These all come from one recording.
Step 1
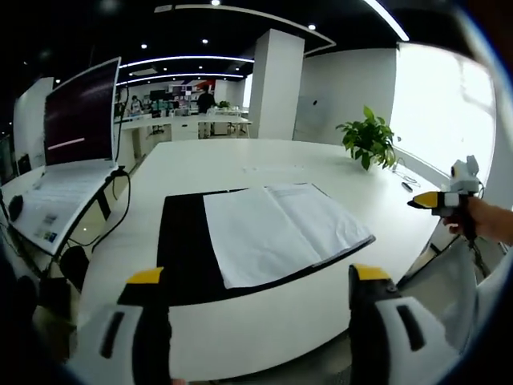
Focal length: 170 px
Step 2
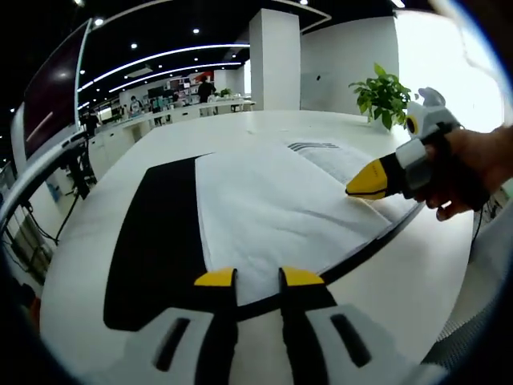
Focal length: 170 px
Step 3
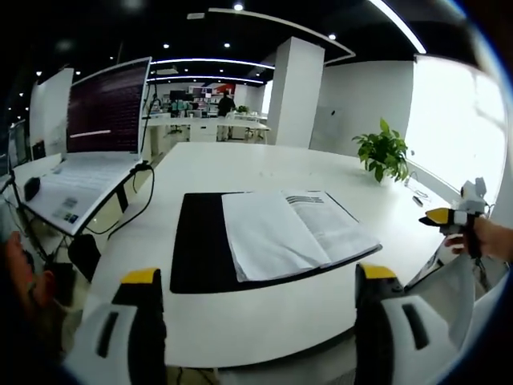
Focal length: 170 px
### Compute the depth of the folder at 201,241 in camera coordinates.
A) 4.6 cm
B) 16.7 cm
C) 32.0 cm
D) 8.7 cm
C)

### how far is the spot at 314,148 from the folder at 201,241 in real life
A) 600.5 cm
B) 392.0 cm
B)

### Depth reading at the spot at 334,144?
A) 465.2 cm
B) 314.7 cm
B)

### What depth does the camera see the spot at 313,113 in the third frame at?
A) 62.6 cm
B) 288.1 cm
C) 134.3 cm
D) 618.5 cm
B)

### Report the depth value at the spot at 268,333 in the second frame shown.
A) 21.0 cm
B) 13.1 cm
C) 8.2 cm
C)

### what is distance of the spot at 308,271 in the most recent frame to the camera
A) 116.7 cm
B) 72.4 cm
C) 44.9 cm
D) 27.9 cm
D)

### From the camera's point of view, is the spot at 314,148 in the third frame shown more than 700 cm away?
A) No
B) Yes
A)

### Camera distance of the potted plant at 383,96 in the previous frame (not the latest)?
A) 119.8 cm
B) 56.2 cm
B)

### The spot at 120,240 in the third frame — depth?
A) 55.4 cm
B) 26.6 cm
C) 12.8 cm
B)

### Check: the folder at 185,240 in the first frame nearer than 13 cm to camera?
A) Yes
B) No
B)

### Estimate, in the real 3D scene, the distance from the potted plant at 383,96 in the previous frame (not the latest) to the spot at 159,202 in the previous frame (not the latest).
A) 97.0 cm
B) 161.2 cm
A)

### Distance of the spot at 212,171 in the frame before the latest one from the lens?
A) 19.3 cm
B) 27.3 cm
B)

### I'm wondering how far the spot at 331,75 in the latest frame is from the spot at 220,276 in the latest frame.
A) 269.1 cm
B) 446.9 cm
B)

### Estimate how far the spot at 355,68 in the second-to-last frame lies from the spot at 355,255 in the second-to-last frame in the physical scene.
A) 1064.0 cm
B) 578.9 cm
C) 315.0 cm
C)

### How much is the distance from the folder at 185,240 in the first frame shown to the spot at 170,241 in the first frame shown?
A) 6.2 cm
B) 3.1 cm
B)

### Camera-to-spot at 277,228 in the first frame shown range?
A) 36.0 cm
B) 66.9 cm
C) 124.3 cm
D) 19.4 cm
A)

